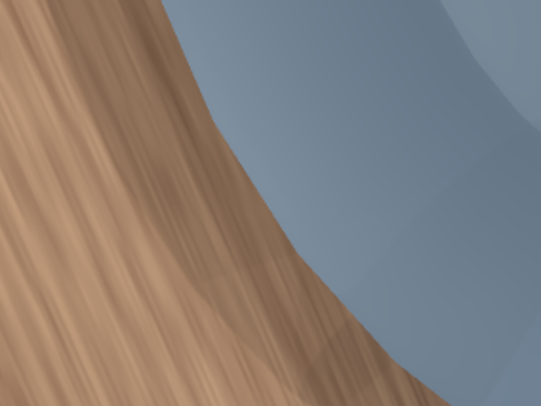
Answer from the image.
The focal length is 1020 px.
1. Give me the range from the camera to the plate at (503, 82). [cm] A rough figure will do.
~16 cm
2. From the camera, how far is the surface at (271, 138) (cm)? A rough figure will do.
~13 cm
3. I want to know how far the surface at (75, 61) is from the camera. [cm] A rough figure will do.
~13 cm
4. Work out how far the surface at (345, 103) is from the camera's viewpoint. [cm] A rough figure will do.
~14 cm
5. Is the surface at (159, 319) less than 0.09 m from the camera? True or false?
false
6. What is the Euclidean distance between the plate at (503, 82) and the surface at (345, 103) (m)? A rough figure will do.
~0.03 m
